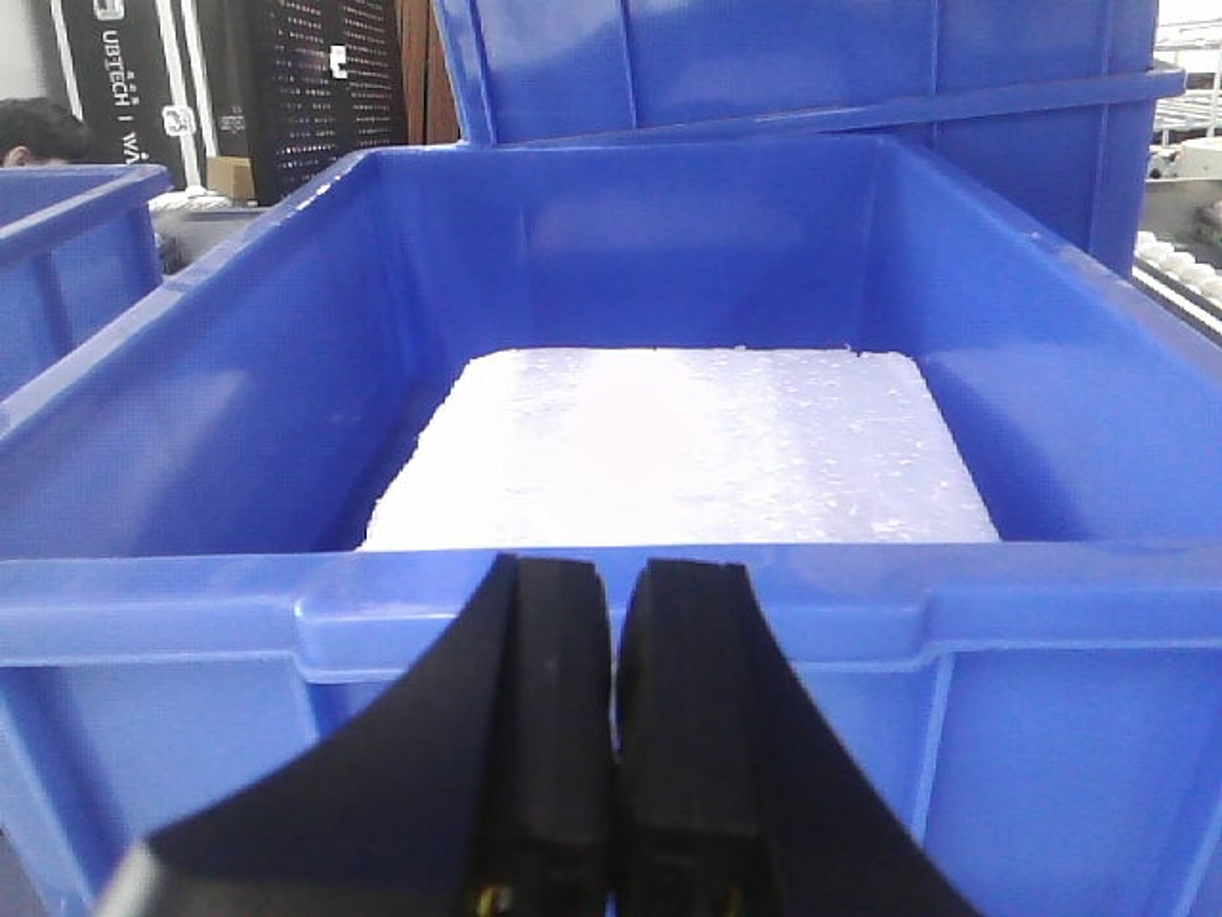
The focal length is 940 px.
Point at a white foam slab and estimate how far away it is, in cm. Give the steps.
Location: (686, 447)
Opposite edges: (415, 449), (954, 442)
Apparent size = √((954 − 415)² + (449 − 442)²) = 539 px
Physical size ≈ 23.8 cm
Depth = focal length × physical size / apparent size = 940 × 23.8 / 539 = 41.5 cm
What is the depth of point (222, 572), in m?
0.190
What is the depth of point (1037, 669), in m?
0.195
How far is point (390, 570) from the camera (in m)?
0.188
